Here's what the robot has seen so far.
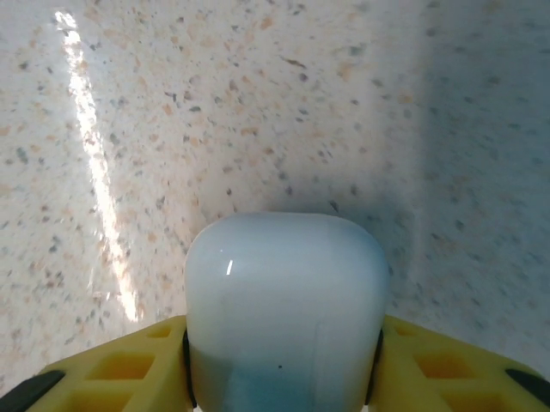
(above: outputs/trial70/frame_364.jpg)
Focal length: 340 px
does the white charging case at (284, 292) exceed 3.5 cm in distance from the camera yes
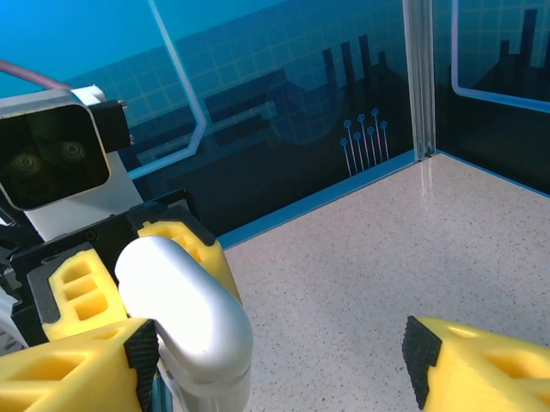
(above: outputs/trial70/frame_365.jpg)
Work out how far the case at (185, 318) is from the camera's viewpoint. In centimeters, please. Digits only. 9.3
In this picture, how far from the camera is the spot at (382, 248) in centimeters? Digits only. 60.0
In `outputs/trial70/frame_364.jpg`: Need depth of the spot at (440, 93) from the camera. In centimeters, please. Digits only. 9.6
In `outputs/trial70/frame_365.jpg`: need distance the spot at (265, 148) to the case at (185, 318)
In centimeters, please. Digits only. 67.1
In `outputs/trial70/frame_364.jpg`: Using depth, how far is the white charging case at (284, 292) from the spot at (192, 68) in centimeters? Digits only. 6.5
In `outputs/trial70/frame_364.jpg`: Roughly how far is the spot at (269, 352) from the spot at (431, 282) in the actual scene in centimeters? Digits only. 7.1
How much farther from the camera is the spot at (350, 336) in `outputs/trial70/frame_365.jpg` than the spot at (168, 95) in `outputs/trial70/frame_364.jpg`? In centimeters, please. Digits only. 38.5
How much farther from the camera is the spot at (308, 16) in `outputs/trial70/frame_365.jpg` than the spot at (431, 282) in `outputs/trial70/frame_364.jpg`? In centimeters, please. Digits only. 53.8
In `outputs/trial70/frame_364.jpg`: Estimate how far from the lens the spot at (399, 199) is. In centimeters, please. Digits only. 10.4
